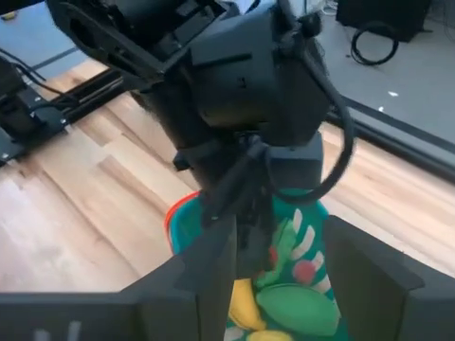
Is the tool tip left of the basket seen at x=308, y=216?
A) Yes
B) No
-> A) Yes
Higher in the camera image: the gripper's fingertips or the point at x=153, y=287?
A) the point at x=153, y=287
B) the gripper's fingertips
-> B) the gripper's fingertips
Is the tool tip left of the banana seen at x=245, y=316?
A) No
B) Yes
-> A) No
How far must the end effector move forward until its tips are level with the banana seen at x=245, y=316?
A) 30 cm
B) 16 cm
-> B) 16 cm
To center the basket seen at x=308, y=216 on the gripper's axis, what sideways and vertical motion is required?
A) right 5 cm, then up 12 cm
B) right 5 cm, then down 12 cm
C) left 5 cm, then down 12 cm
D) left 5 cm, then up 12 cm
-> B) right 5 cm, then down 12 cm
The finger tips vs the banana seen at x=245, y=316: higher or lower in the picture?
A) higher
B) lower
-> A) higher
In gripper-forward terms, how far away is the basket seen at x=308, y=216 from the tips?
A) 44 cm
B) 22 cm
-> B) 22 cm
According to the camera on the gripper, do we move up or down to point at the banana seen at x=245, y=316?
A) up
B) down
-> B) down
